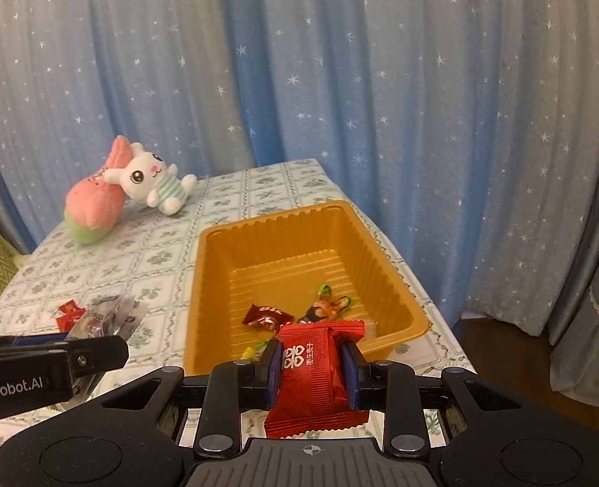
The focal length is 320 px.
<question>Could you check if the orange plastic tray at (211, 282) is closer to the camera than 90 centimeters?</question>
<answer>Yes</answer>
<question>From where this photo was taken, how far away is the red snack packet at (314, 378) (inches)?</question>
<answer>4.5</answer>
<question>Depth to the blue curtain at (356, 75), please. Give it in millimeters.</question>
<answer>783</answer>
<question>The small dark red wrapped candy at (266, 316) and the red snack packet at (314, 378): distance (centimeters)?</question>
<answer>24.6</answer>
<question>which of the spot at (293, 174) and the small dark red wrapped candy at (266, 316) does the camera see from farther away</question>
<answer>spot at (293, 174)</answer>
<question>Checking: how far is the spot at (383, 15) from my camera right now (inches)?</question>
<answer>25.7</answer>
